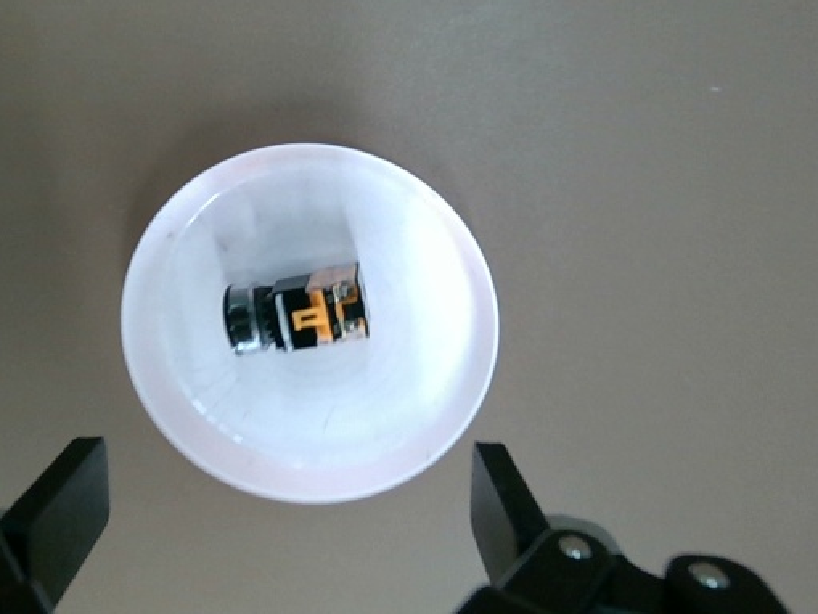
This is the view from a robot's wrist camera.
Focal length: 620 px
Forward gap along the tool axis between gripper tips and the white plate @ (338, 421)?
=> About 159 millimeters along the axis.
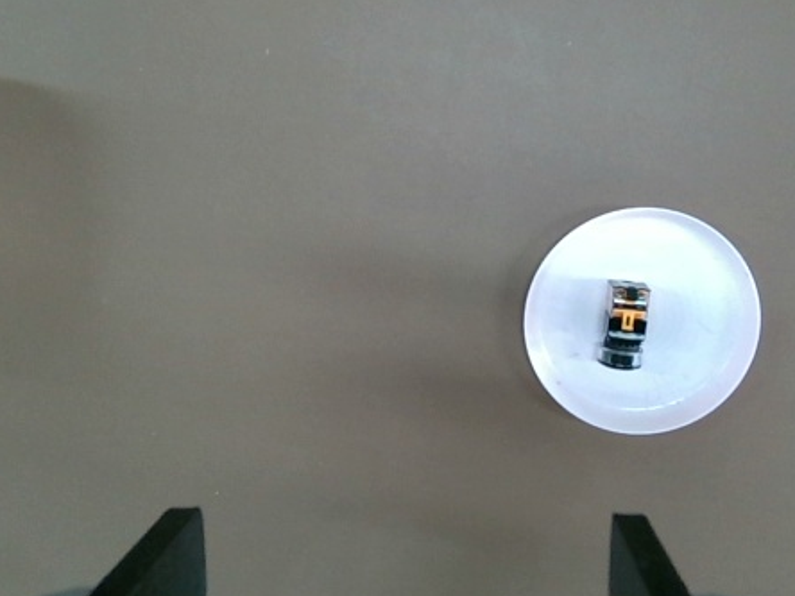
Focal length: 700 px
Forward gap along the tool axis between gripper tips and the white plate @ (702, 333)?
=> About 394 millimeters along the axis.
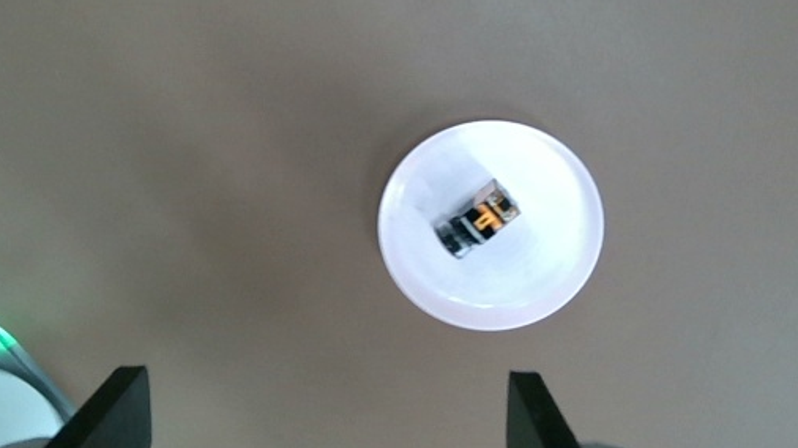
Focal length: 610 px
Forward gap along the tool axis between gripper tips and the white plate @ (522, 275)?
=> About 359 millimeters along the axis.
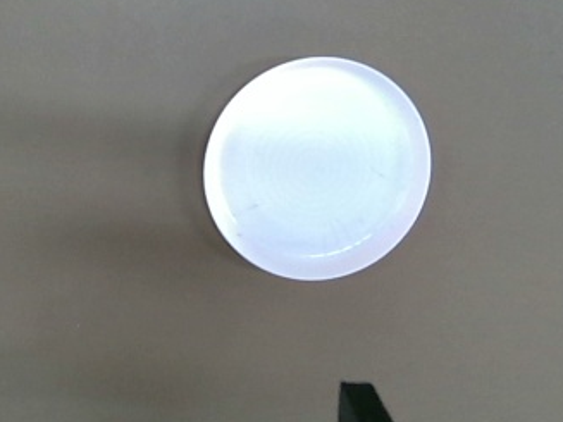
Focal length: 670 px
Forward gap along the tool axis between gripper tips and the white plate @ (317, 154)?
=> About 390 millimeters along the axis.
